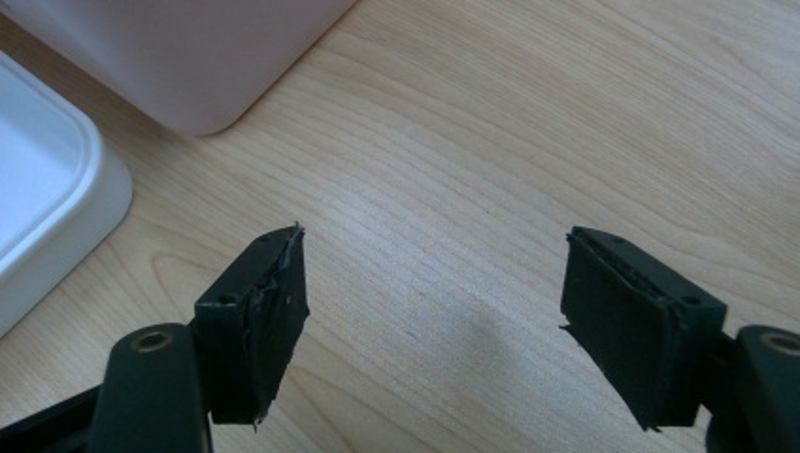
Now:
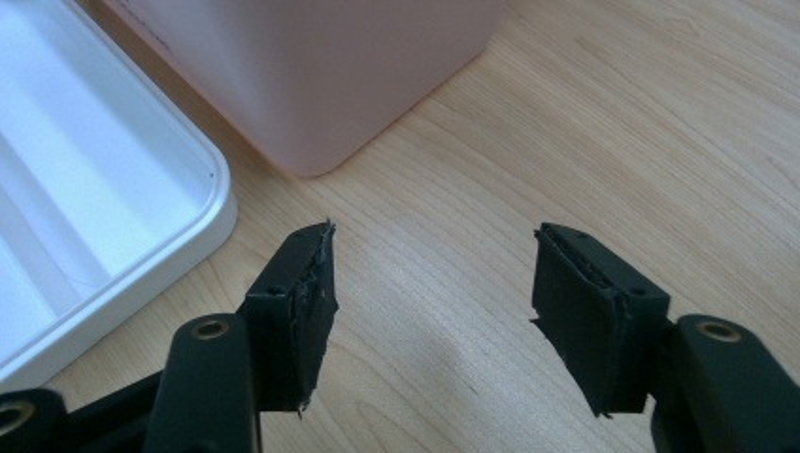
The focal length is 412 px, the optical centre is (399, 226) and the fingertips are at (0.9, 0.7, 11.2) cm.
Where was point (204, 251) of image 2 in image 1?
[99, 232]
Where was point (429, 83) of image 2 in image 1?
[330, 15]
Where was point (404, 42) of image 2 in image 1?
out of view
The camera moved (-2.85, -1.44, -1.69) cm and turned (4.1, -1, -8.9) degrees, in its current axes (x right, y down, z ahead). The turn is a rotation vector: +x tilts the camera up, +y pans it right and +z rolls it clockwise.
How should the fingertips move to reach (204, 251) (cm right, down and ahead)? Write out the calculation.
In image 1: (99, 232)
Lens distortion: small
With the camera's turn undone = (99, 232) rotated by (-4.1, 1, 8.9) degrees = (110, 216)
Parallax in x = 110 − 204 = -94 px
Pixels from centre = 110 − 399 = -289 px
Depth = (focal length × move right − pixels from centre × move ahead) / parallax = (412 × (-2.85) − (-289) × (-1.69)) / (-94) = (-1174.2 − 488.41) / (-94) = -1662.61 / (-94) = 17.7 cm
Right of the camera = (x − centre x) × depth / focal length = (204 − 399) × 17.7 / 412 = -8.4 cm
Down from the camera = (y − centre y) × depth / focal length = (251 − 226) × 17.7 / 412 = 1.1 cm
From the fingertips = (right, down, depth) − fingertips = (-8.4, 1.1, 17.7) − (0.9, 0.7, 11.2) = (-9.3, 0.4, 6.5) cm
Between the fingers? no
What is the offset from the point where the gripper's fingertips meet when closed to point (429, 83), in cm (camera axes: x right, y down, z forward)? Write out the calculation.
In image 1: (330, 15)
Lens distortion: small
With the camera's turn undone = (330, 15) rotated by (-4.1, 1, 8.9) degrees = (370, 44)
Parallax in x = 370 − 429 = -59 px
Pixels from centre = 370 − 399 = -29 px
Depth = (focal length × move right − pixels from centre × move ahead) / parallax = (412 × (-2.85) − (-29) × (-1.69)) / (-59) = (-1174.2 − 49.01) / (-59) = -1223.21 / (-59) = 20.7 cm
Right of the camera = (x − centre x) × depth / focal length = (429 − 399) × 20.7 / 412 = 1.5 cm
Down from the camera = (y − centre y) × depth / focal length = (83 − 226) × 20.7 / 412 = -7.2 cm
From the fingertips = (right, down, depth) − fingertips = (1.5, -7.2, 20.7) − (0.9, 0.7, 11.2) = (0.6, -7.9, 9.5) cm
Between the fingers? no
